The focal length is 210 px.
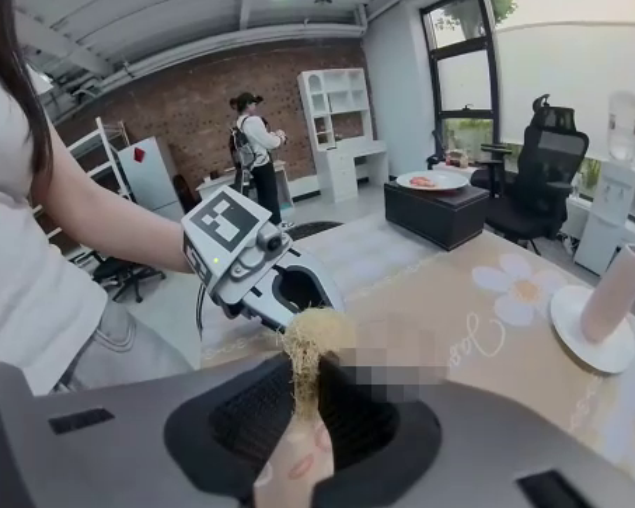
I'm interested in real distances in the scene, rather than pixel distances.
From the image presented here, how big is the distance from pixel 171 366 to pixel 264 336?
13.2 cm

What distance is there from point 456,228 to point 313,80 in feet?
10.345

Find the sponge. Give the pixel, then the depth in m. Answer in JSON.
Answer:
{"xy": [307, 344], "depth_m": 0.103}

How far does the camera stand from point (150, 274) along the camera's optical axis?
204.8cm

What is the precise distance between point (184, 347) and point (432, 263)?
1.540 m

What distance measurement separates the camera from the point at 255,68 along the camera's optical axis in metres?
2.260

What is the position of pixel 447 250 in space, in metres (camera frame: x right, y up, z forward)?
(0.255, 0.006, 0.379)

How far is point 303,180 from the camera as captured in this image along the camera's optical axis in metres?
3.252

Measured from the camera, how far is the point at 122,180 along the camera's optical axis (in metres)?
1.902

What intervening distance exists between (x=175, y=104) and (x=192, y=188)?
1.212m

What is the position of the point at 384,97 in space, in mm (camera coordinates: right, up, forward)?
(1042, 2368, 2704)

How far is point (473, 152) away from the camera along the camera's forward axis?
87.72 inches

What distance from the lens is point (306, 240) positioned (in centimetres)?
52.1

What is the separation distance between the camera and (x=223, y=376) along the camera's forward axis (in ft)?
0.241

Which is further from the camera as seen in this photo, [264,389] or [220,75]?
[220,75]

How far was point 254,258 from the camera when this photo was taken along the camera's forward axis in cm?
21.0

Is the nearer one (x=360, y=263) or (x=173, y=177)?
(x=360, y=263)
